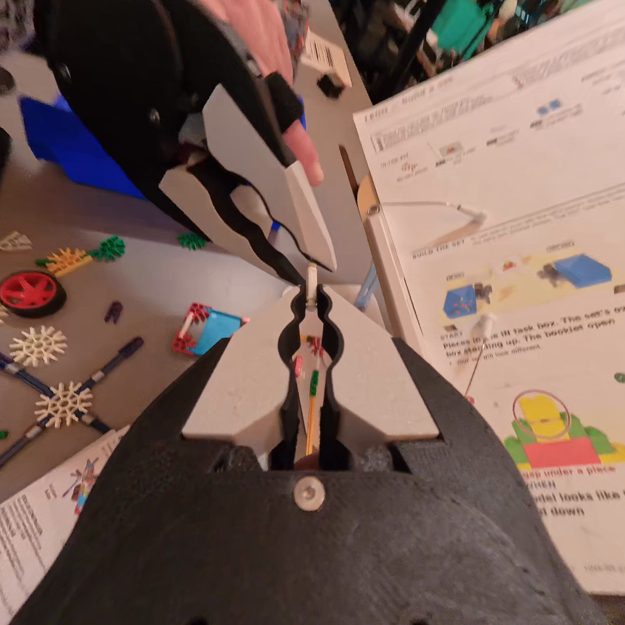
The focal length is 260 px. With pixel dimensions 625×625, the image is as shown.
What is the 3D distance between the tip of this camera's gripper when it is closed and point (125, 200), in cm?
33.3

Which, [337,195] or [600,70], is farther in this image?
[337,195]

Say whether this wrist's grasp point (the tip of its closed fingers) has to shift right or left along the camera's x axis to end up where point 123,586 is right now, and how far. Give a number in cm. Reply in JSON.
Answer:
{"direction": "left", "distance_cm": 2.9}

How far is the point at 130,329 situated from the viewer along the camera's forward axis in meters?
0.283

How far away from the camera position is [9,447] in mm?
213

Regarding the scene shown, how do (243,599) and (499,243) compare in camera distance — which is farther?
(499,243)

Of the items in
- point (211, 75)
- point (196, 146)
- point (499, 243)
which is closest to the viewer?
point (211, 75)

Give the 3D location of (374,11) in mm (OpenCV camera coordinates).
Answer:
(440, -2149, 1872)

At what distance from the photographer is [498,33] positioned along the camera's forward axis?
3423 mm

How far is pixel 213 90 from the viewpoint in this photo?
0.360 feet

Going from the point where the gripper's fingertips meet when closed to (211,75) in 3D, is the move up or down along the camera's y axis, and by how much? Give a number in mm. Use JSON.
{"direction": "up", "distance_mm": 81}

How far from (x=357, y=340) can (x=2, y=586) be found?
11.52 inches

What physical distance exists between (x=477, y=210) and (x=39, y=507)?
1.362 ft

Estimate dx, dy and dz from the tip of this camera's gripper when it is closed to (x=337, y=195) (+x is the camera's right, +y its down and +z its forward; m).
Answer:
(0.049, -0.219, 0.372)

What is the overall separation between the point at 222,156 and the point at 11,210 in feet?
1.061

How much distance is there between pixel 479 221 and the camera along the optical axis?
8.82 inches

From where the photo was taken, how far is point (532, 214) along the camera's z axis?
211 mm

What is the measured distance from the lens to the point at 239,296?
0.350 metres

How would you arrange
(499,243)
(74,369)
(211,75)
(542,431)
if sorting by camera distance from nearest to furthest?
1. (211,75)
2. (542,431)
3. (499,243)
4. (74,369)

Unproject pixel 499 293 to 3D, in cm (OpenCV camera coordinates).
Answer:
(14.5, -1.5, 20.4)

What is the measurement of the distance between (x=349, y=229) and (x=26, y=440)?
49.1cm

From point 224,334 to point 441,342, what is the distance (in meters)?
0.236

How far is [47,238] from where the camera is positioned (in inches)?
11.25

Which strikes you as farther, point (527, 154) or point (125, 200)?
point (125, 200)

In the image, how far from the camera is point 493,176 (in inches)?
9.13

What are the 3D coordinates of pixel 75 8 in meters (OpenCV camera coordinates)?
(-0.091, -0.117, 0.101)

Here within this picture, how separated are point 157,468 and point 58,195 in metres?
0.405
